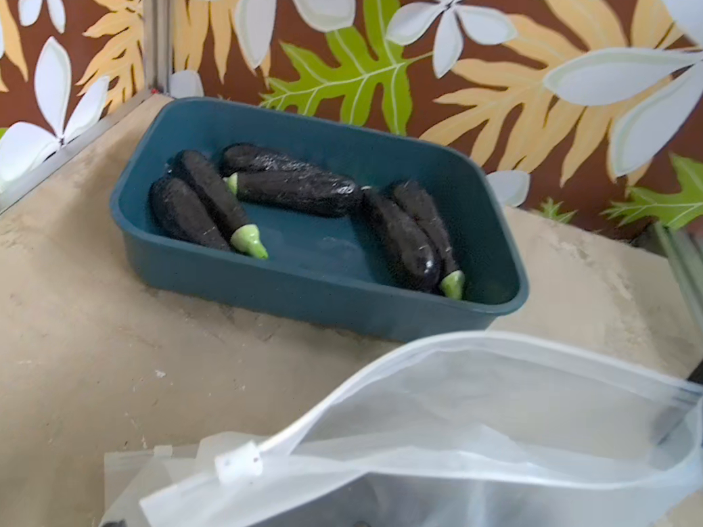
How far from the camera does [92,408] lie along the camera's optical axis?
0.287m

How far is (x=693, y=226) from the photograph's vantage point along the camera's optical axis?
71.7 cm

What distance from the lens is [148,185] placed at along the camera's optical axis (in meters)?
0.426

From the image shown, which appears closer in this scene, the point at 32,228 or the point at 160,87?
the point at 32,228

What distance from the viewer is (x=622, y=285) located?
596 millimetres

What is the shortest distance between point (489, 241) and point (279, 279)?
218 mm

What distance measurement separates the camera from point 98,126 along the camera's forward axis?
57.3cm

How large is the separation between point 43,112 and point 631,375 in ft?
1.871

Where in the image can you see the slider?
(237,462)

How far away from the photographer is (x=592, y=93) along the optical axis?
0.638 meters

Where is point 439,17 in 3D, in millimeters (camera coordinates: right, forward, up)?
(97, 613, 278)

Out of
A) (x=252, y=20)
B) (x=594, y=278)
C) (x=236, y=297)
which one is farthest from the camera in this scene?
(x=252, y=20)

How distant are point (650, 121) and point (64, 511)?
2.358ft

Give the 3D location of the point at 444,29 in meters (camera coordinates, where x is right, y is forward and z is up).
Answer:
(0.104, 0.620, 0.268)

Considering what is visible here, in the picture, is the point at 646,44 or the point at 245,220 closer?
the point at 245,220

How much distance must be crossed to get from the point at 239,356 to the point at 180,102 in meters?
0.282

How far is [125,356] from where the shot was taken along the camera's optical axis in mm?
325

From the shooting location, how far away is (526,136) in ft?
2.233
